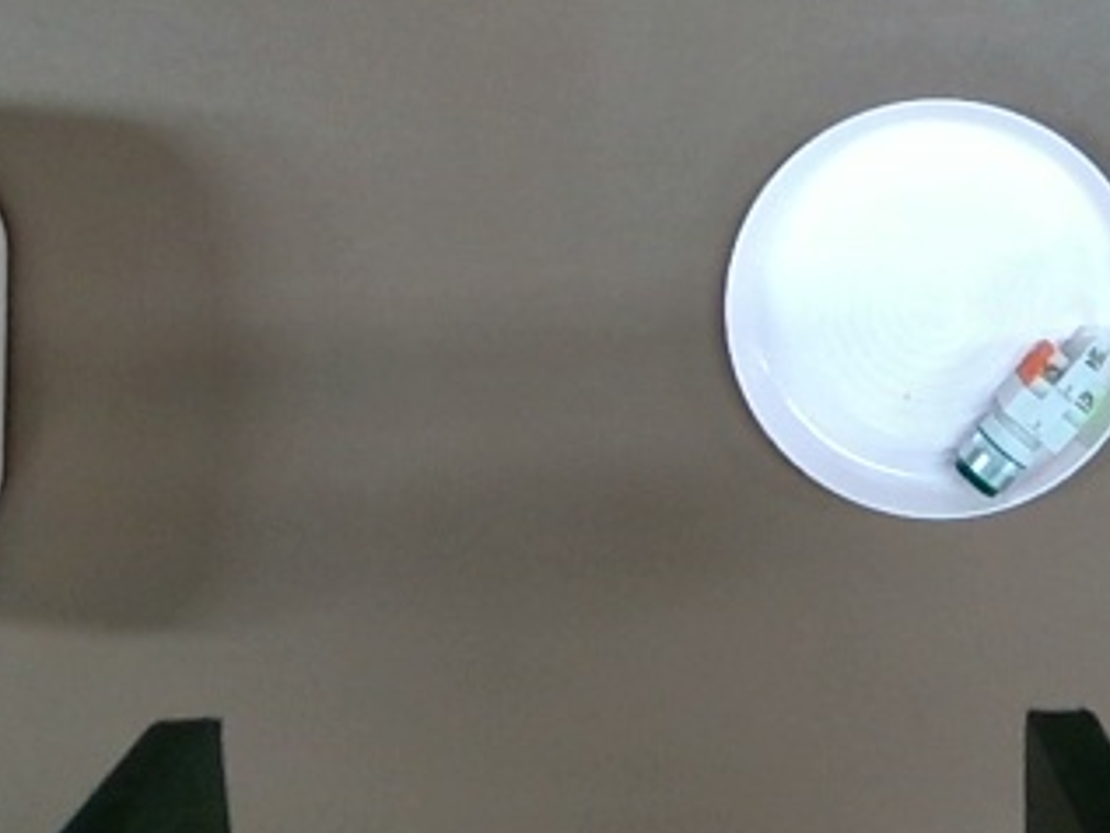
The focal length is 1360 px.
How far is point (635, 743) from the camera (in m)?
0.64
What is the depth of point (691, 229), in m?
0.62
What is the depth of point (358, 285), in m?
0.64
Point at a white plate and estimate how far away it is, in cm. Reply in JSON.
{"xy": [936, 239], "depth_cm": 60.2}
